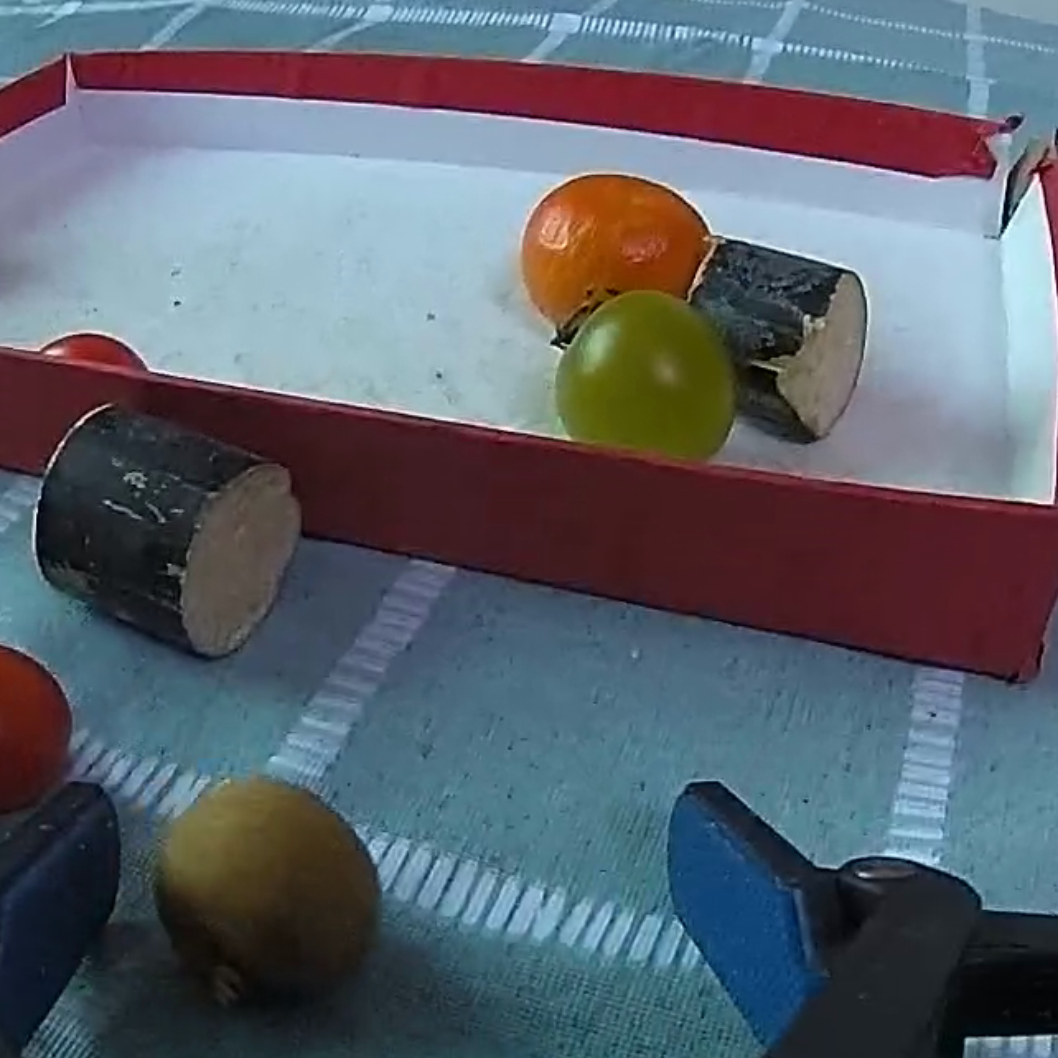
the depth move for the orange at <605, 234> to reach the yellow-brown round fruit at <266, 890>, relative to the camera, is closer
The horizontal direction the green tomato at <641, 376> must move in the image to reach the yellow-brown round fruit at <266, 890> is left.
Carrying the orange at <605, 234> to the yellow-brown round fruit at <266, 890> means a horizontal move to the left in the frame.
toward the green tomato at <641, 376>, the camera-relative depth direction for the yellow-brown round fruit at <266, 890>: farther
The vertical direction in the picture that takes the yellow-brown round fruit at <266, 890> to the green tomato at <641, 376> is up.
